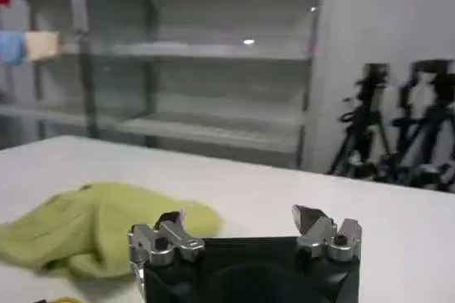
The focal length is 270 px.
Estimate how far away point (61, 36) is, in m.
1.38
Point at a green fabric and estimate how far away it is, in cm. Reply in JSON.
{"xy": [66, 238], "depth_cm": 30.3}
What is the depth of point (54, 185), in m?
0.53
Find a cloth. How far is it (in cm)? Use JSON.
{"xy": [10, 45], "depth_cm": 142.8}
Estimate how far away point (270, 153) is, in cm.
148.9
